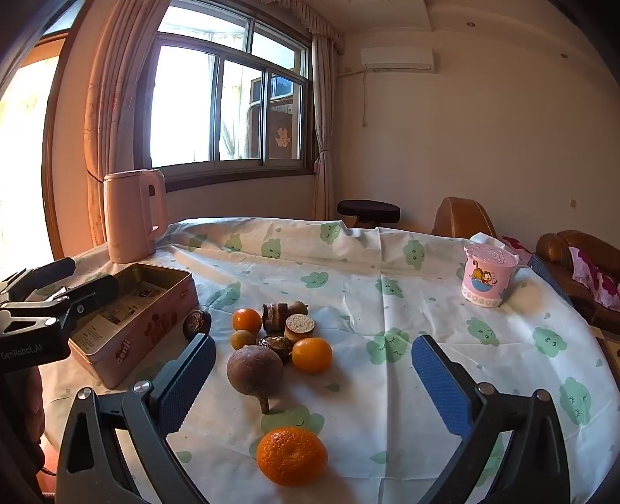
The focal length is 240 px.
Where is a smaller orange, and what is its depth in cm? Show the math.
Position in the image: (310, 354)
Endpoints: (291, 355), (332, 355)
Size in pixels = 332 - 291 = 41 px
Real size ~ 3.9 cm
Distance from the camera = focal length * real size / size in pixels = 240 * 3.9 / 41 = 22.8 cm
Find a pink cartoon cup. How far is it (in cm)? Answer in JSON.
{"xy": [489, 266], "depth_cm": 29.6}
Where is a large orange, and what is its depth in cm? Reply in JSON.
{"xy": [291, 455], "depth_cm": 11.3}
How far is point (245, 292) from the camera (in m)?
0.354
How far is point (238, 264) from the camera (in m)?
0.450
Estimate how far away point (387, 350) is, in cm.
24.1
